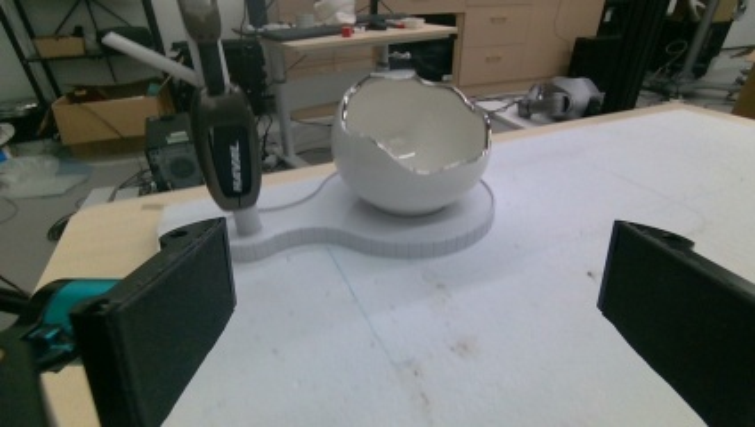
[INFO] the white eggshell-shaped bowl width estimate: 126 mm.
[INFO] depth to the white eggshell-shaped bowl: 371 mm.
